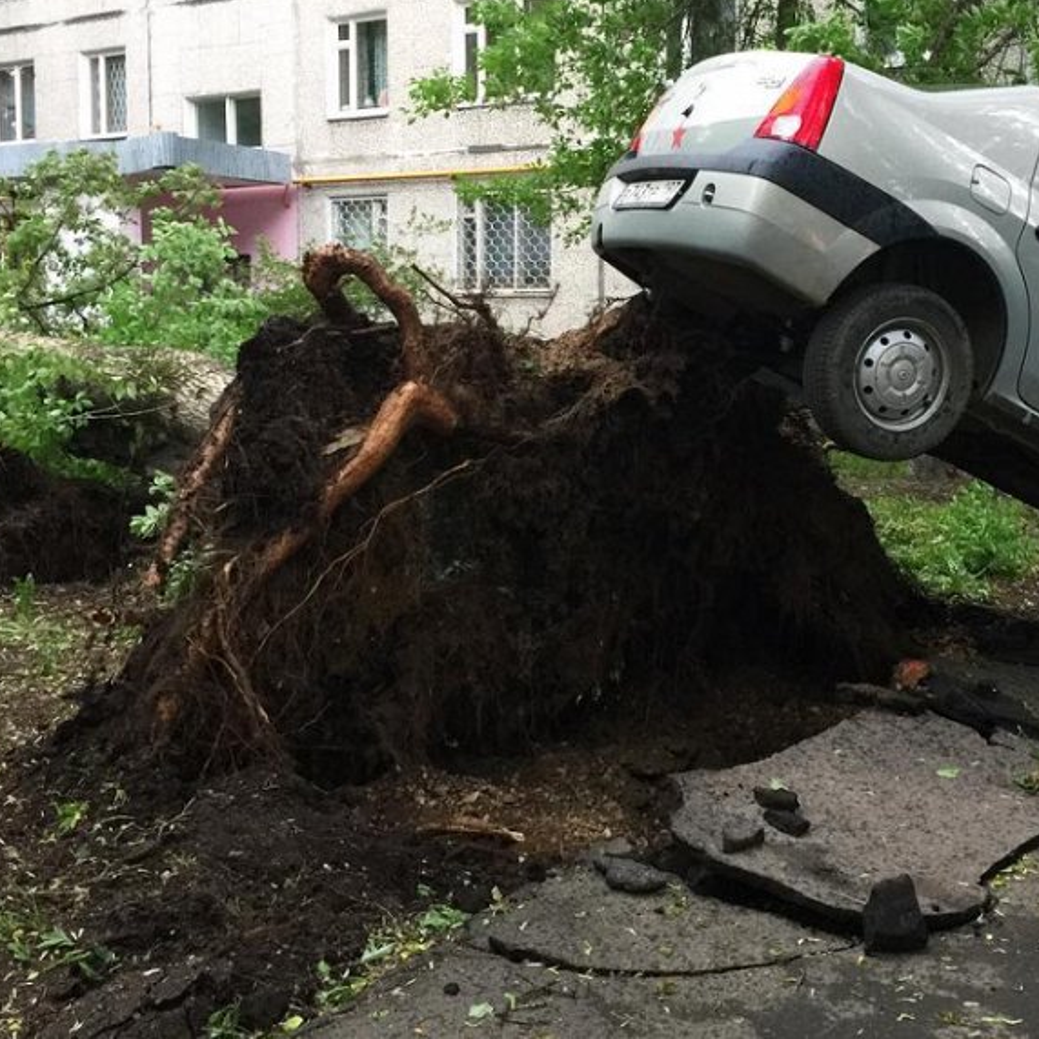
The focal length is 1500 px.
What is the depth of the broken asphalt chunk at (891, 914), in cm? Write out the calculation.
Opposite edges: (896, 874), (896, 954)
Actual size ~ 20.9 cm
Apparent size = 954 - 874 = 80 px
Distance from the camera = focal length * actual size / apparent size = 1500 * 20.9 / 80 = 391.9 cm
